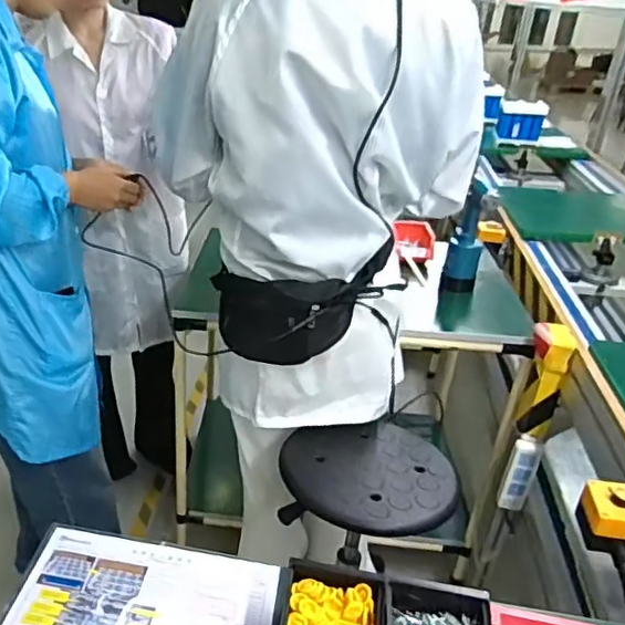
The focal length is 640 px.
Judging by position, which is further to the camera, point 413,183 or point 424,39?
point 413,183

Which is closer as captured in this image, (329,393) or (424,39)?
(424,39)

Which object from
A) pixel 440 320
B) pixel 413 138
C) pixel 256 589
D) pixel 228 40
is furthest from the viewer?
pixel 440 320

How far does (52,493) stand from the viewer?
1.250 m

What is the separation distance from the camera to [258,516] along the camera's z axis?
133.7cm

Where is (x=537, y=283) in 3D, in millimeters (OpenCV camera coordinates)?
(529, -54, 1686)

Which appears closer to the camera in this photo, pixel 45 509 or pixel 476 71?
pixel 476 71

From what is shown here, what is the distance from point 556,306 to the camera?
4.928 ft

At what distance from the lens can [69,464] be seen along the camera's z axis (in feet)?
4.121

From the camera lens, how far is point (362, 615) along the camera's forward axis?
0.653 m

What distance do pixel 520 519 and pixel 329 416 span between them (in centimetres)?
57.2

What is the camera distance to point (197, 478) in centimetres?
193.5

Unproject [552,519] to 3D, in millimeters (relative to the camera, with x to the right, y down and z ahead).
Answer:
(491, 442, 1390)

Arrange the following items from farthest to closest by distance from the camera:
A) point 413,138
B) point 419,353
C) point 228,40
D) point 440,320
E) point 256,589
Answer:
point 419,353, point 440,320, point 413,138, point 228,40, point 256,589

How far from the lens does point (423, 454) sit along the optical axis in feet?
3.974

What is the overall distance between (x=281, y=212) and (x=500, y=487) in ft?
2.768

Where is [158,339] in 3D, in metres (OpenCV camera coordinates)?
(-0.436, 0.080, 1.748)

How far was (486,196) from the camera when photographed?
153.3 centimetres

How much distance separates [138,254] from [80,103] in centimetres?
37.5

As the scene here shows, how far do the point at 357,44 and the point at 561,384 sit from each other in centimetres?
78.1

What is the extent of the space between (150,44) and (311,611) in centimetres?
134.6

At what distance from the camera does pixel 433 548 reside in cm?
170.3

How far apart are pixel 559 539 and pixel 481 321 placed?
0.540m
